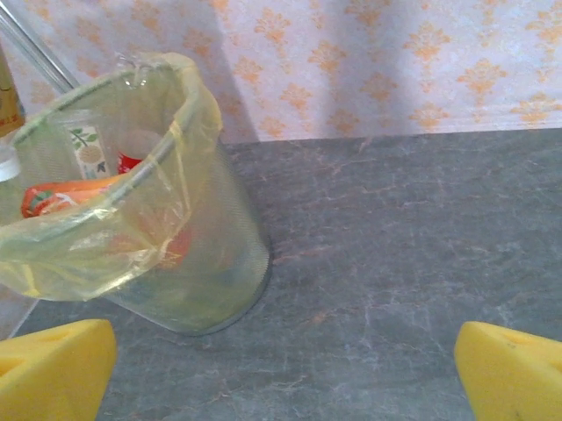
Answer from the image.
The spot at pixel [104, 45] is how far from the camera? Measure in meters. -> 0.639 meters
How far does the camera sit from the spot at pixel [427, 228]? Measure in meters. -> 0.467 meters
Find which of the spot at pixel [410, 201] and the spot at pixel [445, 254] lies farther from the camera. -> The spot at pixel [410, 201]
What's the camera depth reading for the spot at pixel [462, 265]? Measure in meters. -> 0.420 meters
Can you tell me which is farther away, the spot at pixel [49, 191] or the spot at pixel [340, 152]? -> The spot at pixel [340, 152]
